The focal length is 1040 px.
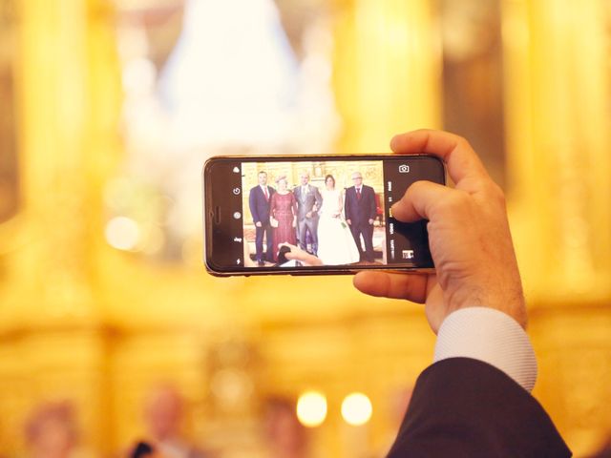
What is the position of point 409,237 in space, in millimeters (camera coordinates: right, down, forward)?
(154, 12, 1539)

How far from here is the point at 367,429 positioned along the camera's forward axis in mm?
7359

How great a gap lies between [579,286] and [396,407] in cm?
154

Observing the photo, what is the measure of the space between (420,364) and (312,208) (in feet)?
19.8

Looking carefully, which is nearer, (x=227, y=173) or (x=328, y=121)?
(x=227, y=173)

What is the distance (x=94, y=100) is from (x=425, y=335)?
10.5ft

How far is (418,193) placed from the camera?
1.28m

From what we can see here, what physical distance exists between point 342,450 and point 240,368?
0.96 m

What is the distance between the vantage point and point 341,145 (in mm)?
8102

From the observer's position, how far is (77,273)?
7672 millimetres

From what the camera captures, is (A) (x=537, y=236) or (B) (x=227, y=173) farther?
(A) (x=537, y=236)

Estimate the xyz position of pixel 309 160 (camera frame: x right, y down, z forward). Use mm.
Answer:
(7, -104, 1576)

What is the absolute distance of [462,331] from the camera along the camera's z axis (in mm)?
1159

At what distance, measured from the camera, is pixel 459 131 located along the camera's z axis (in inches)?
307

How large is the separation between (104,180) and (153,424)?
1.92 metres

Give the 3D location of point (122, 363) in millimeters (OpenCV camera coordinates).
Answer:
(-1368, 1004, 7754)

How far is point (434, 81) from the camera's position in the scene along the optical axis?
7898 mm

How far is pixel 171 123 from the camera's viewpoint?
813 cm

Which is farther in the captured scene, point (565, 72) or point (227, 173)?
point (565, 72)

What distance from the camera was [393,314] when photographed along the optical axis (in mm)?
7492

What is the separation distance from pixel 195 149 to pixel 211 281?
3.41ft
